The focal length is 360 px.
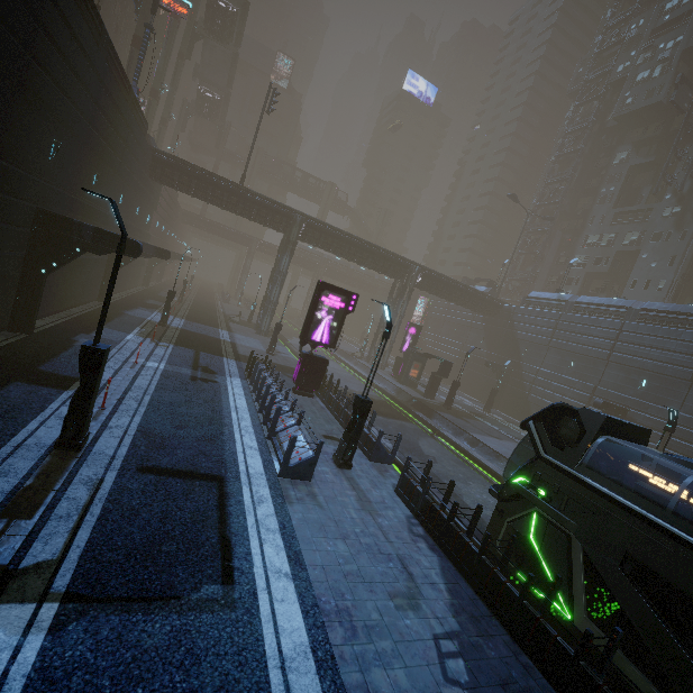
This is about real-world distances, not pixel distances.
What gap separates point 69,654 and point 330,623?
368 cm

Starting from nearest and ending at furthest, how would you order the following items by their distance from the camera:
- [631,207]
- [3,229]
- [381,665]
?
[381,665]
[3,229]
[631,207]

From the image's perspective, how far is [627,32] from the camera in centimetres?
5291

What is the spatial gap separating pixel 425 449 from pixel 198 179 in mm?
27827

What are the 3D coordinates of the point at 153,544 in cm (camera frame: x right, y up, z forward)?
(-347, -354, 635)

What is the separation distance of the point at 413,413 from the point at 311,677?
22.6 meters

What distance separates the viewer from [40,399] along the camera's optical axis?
9.81 m

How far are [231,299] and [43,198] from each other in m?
54.6

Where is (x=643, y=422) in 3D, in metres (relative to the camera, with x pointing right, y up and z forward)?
(22.93, -5.93, 28.11)

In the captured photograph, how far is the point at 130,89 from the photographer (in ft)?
69.2

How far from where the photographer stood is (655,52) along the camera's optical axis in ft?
157

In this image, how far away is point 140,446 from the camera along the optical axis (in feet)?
30.3

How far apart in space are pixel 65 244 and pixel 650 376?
1514 inches

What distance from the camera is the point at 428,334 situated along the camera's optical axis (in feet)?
184

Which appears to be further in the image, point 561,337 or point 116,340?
point 561,337

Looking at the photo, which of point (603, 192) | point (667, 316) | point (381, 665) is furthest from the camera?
point (603, 192)

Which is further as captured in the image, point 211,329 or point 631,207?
point 631,207

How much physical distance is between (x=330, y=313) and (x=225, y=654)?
49.9 feet

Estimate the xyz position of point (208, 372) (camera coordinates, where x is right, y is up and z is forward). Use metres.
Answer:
(-6.79, -1.27, 17.51)

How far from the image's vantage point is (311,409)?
17349mm

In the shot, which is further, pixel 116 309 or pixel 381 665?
pixel 116 309

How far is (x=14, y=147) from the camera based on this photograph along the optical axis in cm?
1145

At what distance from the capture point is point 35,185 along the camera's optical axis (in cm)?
1291
